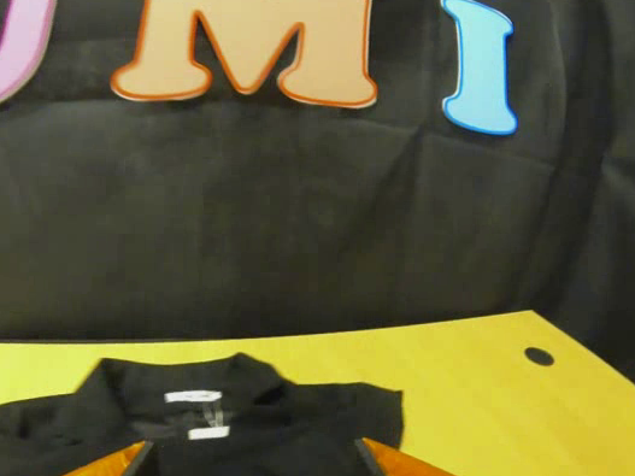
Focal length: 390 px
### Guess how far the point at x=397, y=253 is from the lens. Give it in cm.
53.3

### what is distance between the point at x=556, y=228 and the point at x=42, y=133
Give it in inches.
32.9

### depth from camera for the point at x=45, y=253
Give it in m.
0.380

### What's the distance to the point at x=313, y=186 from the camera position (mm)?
471

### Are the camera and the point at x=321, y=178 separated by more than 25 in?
no

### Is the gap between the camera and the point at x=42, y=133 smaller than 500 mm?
yes

